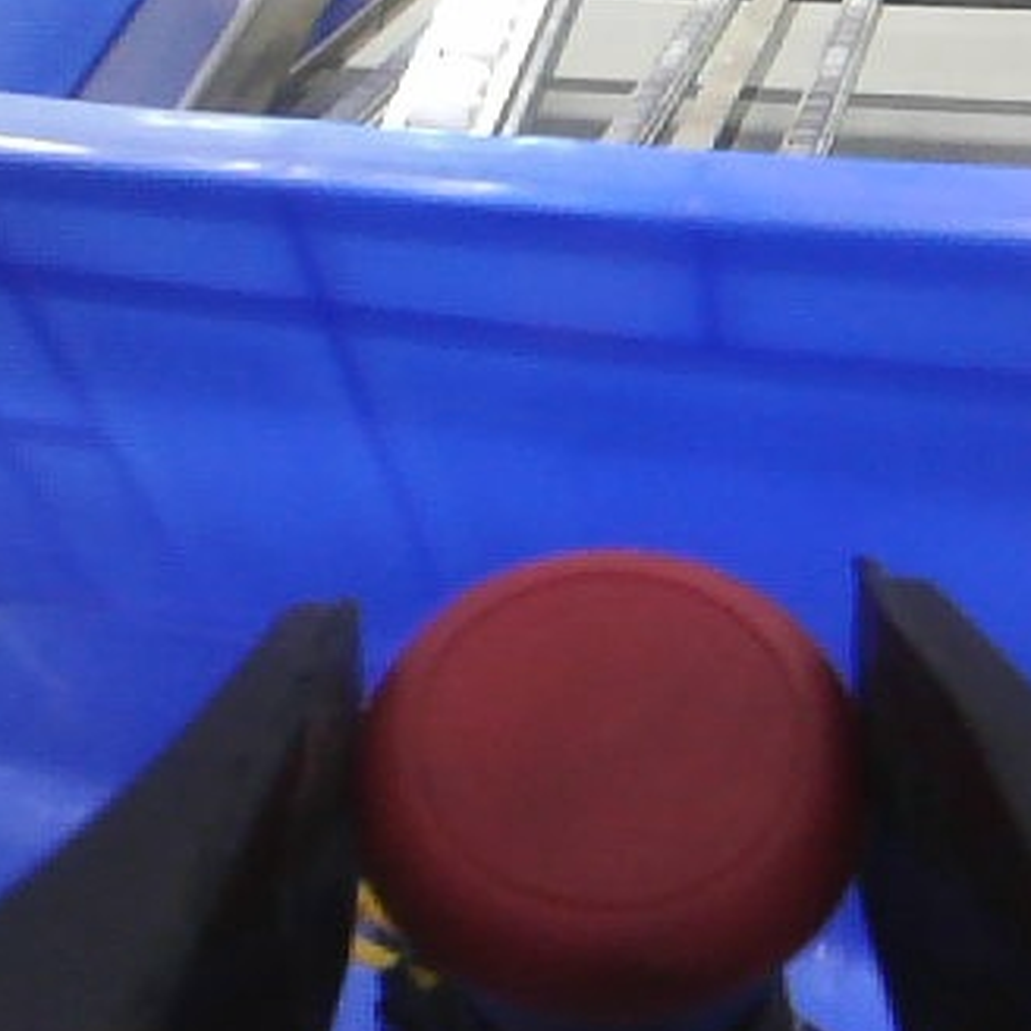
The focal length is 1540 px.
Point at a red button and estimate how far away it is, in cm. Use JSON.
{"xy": [611, 774], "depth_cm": 10.5}
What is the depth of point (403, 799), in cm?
10.5
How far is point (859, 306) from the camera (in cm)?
22.4
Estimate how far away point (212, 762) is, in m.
0.089
